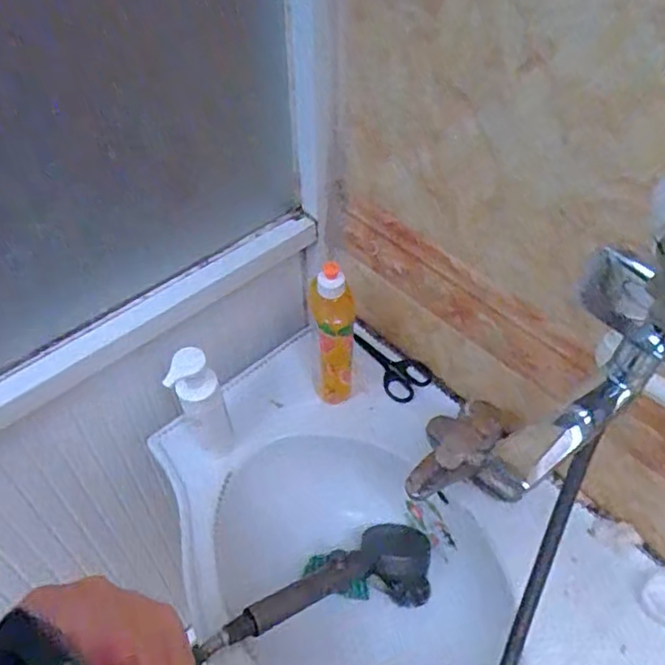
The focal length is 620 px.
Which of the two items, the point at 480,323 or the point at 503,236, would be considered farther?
the point at 480,323

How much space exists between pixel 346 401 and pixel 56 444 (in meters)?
0.338

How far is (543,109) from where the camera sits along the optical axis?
0.512 metres

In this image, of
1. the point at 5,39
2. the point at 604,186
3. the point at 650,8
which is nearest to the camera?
the point at 5,39

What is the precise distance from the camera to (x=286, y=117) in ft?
2.317

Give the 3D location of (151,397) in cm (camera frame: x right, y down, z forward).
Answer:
(-21.0, 7.6, 72.0)

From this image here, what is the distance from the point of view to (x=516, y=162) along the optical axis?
56.0 cm

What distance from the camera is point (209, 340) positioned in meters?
0.723

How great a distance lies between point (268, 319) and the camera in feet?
2.545

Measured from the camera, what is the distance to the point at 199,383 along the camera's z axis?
631 millimetres

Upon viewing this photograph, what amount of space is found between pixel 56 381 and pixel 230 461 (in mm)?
218

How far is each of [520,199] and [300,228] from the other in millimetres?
277

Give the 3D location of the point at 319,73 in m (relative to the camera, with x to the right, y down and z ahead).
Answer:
(-0.014, -0.286, 0.685)

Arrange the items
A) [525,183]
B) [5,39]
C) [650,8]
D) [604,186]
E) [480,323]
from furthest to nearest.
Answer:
[480,323]
[525,183]
[604,186]
[650,8]
[5,39]

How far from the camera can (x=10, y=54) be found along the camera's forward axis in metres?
0.311

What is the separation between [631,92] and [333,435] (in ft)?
1.589

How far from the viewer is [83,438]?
2.264 feet

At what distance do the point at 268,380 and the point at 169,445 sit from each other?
14.3 centimetres

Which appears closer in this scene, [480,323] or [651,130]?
[651,130]

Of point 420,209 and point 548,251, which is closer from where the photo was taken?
point 548,251

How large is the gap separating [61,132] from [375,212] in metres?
0.384

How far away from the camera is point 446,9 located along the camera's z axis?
1.685 ft

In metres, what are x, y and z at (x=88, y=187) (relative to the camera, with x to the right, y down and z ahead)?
(-0.212, -0.126, 0.540)
